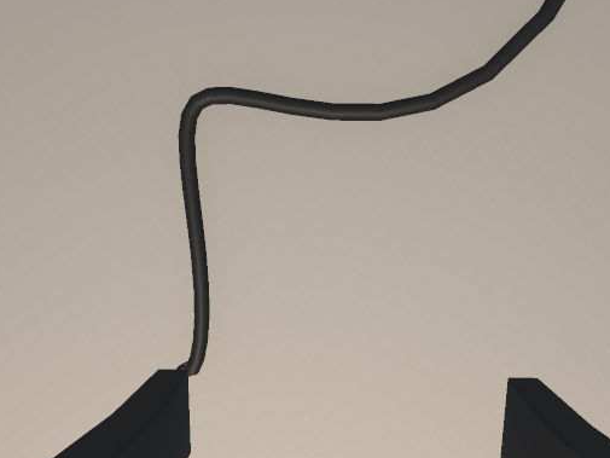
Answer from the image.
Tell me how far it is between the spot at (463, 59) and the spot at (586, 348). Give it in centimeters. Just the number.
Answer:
14.3
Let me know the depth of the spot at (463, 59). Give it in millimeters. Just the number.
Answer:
189
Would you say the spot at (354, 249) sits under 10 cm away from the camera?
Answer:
nope
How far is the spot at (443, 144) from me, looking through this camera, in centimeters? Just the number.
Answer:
19.5
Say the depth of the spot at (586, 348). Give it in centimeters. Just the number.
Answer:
20.6
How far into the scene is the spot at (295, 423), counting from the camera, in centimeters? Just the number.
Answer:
22.1
